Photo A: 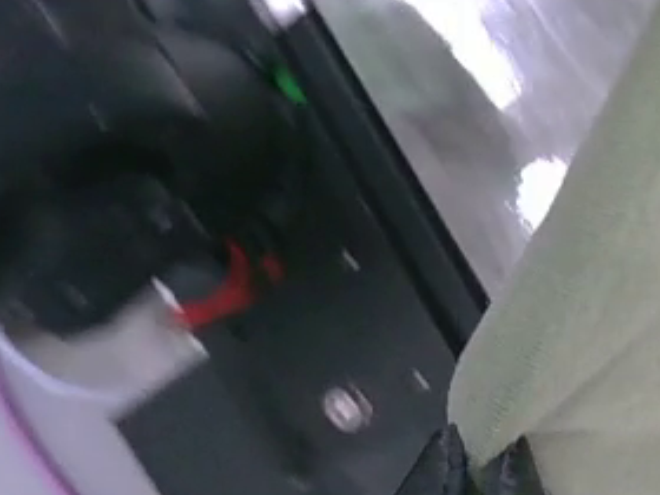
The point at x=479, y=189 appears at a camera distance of 26.2 centimetres.
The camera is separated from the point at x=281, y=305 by 28.3 centimetres.
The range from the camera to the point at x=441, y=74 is 26.2 centimetres.
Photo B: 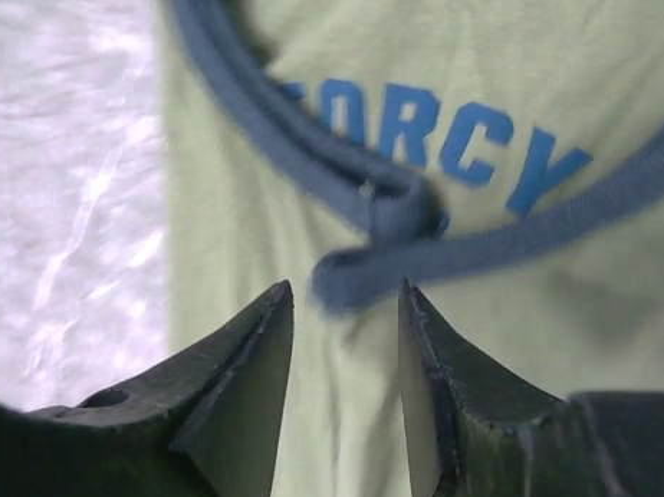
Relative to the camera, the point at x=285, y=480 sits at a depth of 27.0 centimetres.
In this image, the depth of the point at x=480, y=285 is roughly 19.3 centimetres.
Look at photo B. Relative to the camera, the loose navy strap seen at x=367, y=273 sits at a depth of 20.2 centimetres.
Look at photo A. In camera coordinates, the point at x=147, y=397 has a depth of 31.0 centimetres.
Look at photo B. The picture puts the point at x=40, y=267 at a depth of 34.4 centimetres.
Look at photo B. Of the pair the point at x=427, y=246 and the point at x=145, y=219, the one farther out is the point at x=145, y=219.
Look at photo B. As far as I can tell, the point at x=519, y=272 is 18.4 centimetres from the camera.
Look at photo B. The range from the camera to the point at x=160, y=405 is 7.4 centimetres.
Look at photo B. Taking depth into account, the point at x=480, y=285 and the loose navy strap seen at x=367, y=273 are 4.0 centimetres apart.
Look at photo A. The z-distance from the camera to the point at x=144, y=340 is 30.7 centimetres.
